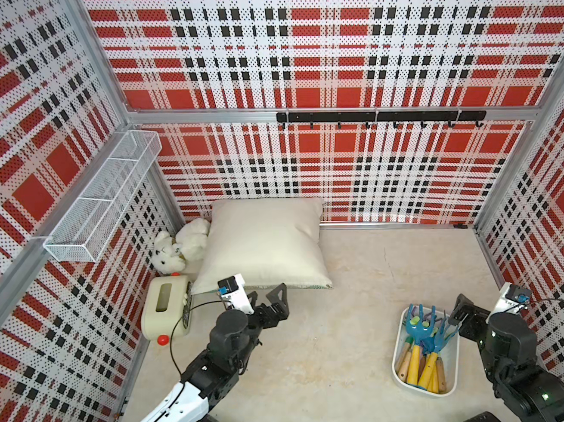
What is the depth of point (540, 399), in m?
0.476
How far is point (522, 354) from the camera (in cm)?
49.9
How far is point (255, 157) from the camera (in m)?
1.059
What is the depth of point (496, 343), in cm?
52.3
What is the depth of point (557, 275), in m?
0.880
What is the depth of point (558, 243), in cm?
87.7
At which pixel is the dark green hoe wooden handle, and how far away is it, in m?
(442, 387), 0.828 m
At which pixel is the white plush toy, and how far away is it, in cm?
(171, 254), 105.0 cm
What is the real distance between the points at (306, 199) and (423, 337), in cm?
64.2
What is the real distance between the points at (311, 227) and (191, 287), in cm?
42.7
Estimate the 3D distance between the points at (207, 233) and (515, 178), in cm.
105.8
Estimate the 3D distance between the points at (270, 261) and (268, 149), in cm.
36.9
